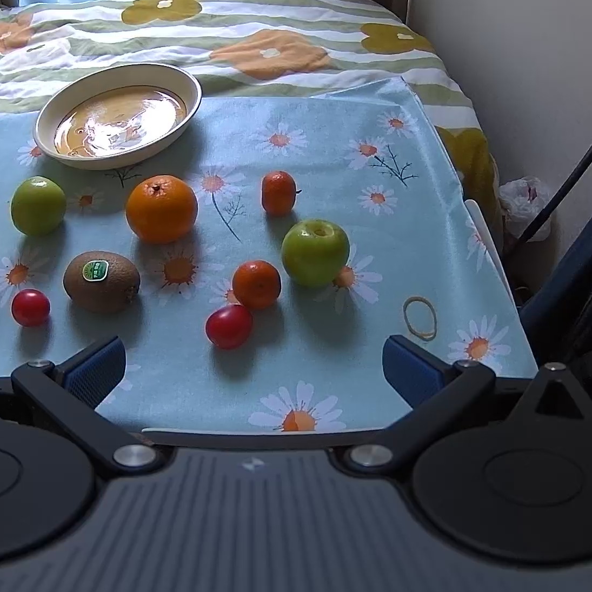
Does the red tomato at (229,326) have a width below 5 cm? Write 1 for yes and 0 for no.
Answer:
1
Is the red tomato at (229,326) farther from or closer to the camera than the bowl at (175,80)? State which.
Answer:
Closer
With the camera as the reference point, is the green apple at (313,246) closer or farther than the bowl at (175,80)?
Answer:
Closer
